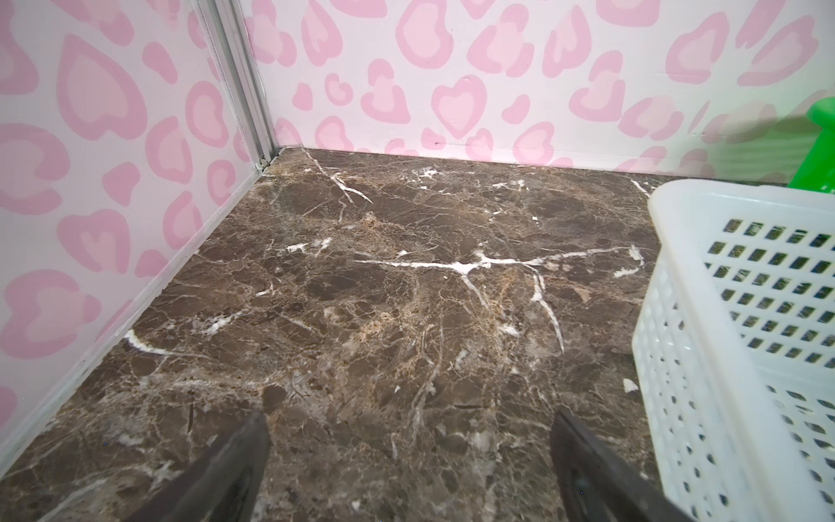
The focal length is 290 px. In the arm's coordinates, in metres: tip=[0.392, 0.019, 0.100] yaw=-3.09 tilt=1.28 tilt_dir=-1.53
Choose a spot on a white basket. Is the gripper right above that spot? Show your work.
White basket: at (735, 338)
Where the gripper would land: (400, 495)
Offset right in the image ≈ 0.115 m
Offset up in the image ≈ 0.022 m
Image right, in the arm's axes = (cos(yaw), sin(yaw)) = (cos(-3.09), sin(-3.09)) = (-0.999, -0.052)
Image up, in the arm's axes = (-sin(yaw), cos(yaw)) = (0.052, -0.999)
Move = offset right × image right + offset up × image up = 0.115 × (-0.999, -0.052) + 0.022 × (0.052, -0.999) = (-0.114, -0.028) m
Goal = tip + move = (0.392, 0.019) + (-0.114, -0.028) = (0.278, -0.009) m
Length of the move = √((-0.114)² + (-0.028)²) = 0.117 m
Lined up (within 0.02 m)? 0.117 ≥ 0.02, so no
